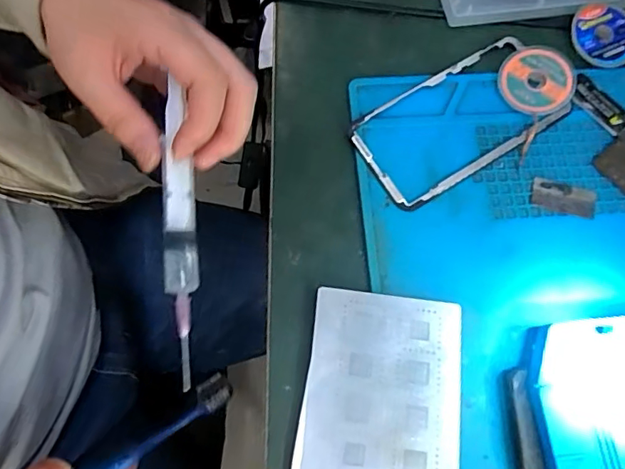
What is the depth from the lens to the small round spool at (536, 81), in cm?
33.8
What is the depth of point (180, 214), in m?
0.269
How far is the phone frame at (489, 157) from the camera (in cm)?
33.5
